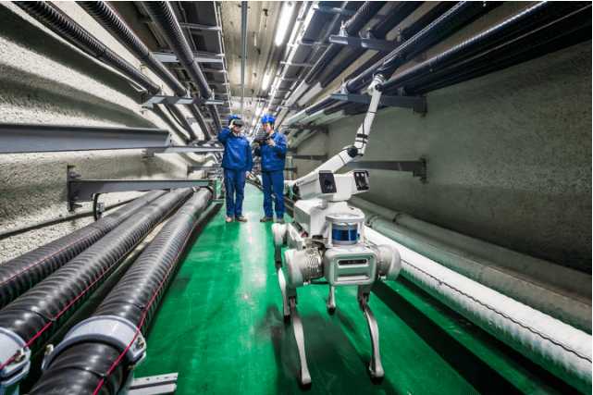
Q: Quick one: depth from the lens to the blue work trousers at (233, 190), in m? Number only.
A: 4.99
